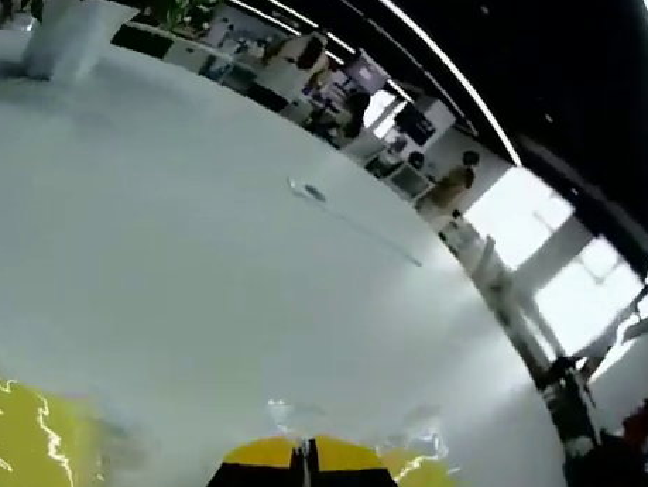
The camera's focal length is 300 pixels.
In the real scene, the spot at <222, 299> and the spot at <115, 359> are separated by 7.9 cm, point to point.
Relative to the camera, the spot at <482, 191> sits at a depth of 490.0 cm.
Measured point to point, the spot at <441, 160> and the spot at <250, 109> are 590.1 cm apart.
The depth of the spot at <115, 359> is 10.0 cm.
